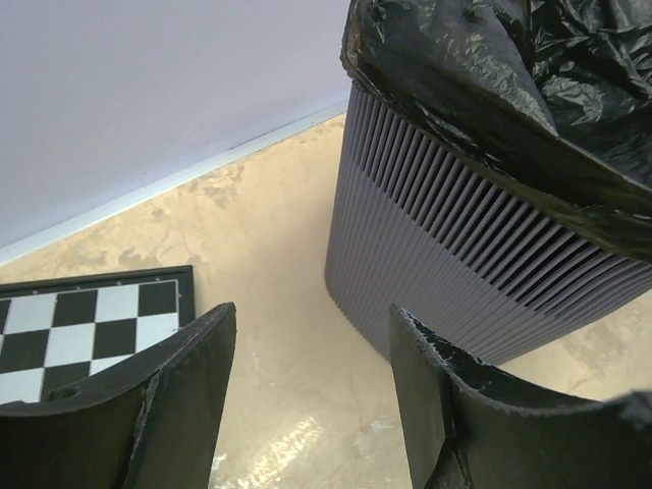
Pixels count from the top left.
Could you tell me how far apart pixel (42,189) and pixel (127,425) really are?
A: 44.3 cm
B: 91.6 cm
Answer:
A
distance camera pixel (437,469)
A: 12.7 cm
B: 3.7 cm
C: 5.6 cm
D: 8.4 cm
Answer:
D
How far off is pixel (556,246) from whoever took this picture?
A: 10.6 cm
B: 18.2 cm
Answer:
B
